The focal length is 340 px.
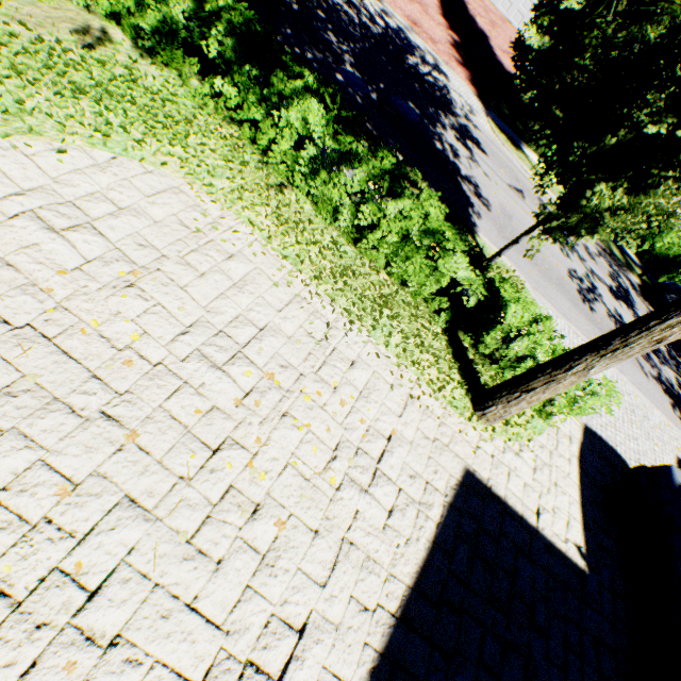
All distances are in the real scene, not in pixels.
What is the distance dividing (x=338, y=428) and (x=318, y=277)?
261 cm

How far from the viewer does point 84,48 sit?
564 cm

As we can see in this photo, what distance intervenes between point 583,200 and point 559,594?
7.25 meters

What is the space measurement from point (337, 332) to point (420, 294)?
2165 mm

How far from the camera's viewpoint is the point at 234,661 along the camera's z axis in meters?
3.15

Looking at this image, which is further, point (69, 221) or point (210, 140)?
point (210, 140)

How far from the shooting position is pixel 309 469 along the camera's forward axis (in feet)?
14.2

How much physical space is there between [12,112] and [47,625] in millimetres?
5973

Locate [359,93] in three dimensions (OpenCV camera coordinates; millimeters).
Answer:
(575, -7640, 10516)

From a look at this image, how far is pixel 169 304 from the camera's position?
4.40 m

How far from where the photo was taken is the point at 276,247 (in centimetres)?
580

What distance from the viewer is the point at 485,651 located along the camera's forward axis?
4379mm

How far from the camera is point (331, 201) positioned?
652 cm

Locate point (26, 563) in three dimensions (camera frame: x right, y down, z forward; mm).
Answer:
(-2577, 1827, 2791)

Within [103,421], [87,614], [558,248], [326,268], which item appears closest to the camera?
[87,614]

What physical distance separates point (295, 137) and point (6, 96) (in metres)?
4.00

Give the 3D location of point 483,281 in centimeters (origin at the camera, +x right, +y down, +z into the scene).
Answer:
(268, -111, 639)

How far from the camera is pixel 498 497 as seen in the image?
571 cm

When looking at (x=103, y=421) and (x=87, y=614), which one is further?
(x=103, y=421)

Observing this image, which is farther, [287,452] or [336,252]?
[336,252]

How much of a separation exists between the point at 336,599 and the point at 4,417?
3.81 m

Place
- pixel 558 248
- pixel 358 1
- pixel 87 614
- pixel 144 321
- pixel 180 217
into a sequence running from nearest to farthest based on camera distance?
pixel 87 614 → pixel 144 321 → pixel 180 217 → pixel 558 248 → pixel 358 1

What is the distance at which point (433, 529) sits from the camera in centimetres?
482
